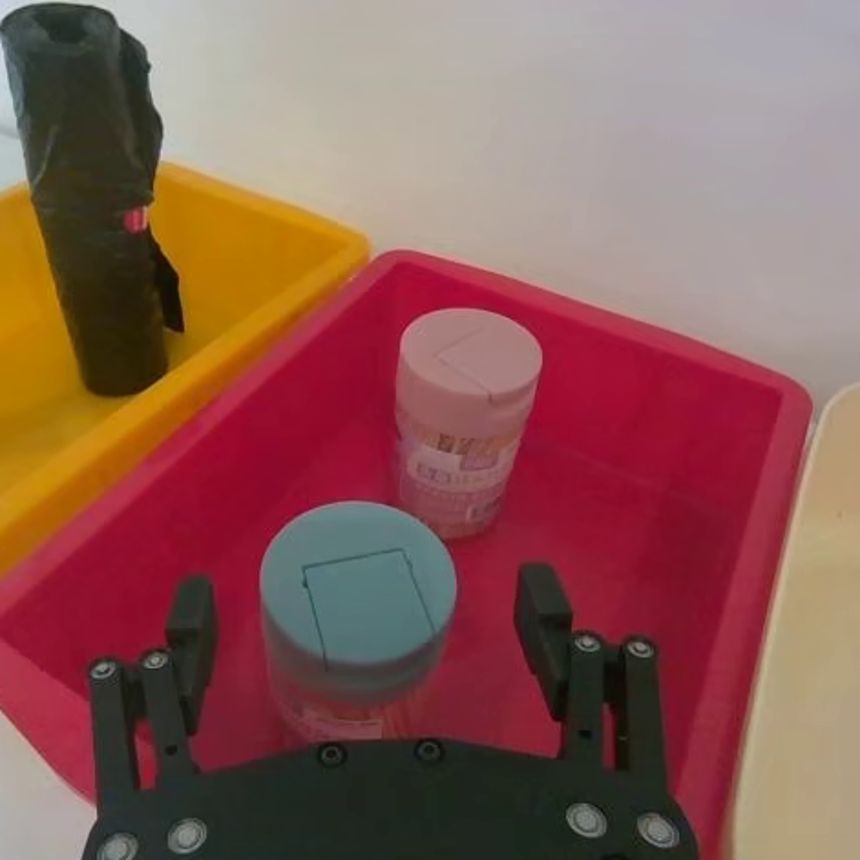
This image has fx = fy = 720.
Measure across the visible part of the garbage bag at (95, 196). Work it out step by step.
Actual span ≈ 4.7 cm
Edge pixels: (35, 208), (151, 185)
Span in pixels = √((151 − 35)² + (208 − 185)²) = 118 px
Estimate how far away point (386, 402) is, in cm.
34.7
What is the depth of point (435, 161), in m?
0.40
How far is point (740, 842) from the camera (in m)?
0.14
